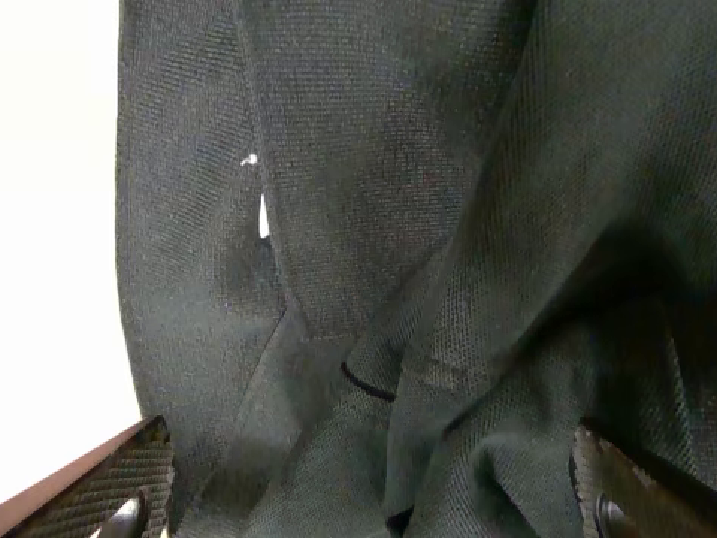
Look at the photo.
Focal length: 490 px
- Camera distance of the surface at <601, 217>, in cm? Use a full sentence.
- From where the picture was taken, the surface at <601, 217> is about 9 cm away.
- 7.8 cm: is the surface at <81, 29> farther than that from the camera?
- yes
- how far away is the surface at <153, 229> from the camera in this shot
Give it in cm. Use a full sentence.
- From where the picture was taken, the surface at <153, 229> is about 11 cm away.
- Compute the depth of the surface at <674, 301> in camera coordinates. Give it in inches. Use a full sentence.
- In this image, the depth of the surface at <674, 301> is roughly 4 in.
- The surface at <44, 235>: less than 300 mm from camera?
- yes
